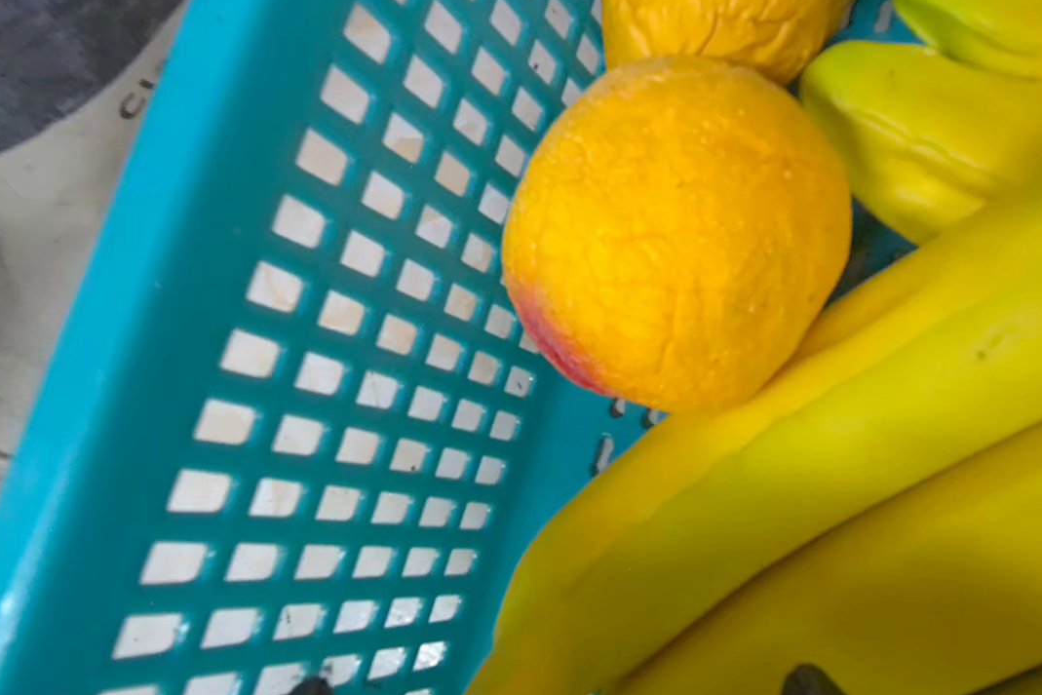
**Question:** Using the teal basket at (x=307, y=441) as the anchor, say whether the orange at (x=677, y=225) is right or left of it in the image.
**Answer:** Right.

**Question:** Would the orange at (x=677, y=225) be narrow enough to fit between fingers spread 0.026 m apart? Answer yes or no.
**Answer:** No.

**Question:** which way does the teal basket at (x=307, y=441) move in the image to get to the orange at (x=677, y=225), up or down?
**Answer:** Up.

